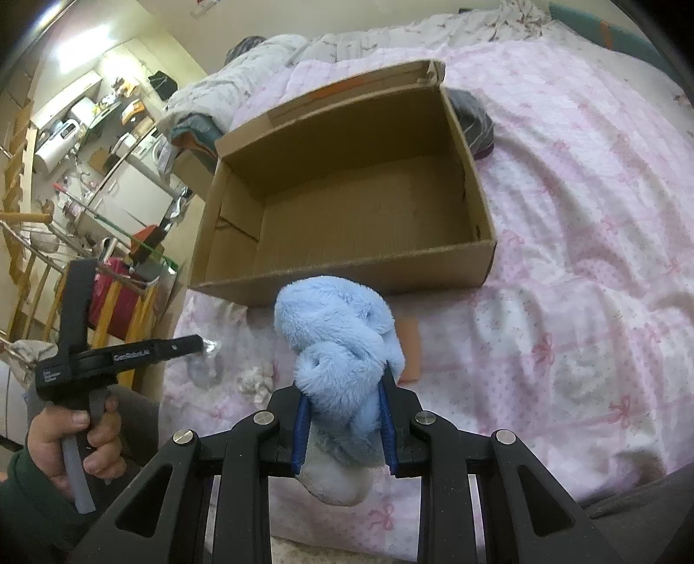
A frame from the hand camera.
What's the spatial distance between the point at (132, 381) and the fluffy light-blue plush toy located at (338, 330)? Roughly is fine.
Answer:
168 centimetres
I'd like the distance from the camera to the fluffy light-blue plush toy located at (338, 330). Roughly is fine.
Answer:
Its depth is about 11 centimetres.
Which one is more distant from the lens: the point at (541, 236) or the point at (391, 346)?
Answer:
My answer is the point at (541, 236).
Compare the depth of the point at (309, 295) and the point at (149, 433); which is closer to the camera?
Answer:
The point at (309, 295), it seems.
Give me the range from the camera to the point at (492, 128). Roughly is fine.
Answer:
26 centimetres.
